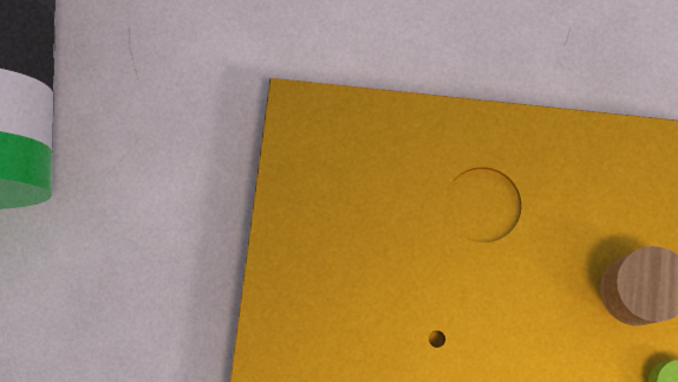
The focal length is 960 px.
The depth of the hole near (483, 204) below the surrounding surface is 0.3 cm.
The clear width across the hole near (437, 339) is 0.6 cm.
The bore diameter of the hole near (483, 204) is 2.6 cm.
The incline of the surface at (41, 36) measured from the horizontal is 79°.
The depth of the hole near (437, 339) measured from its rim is 1.0 cm.
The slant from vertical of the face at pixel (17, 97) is 33°.
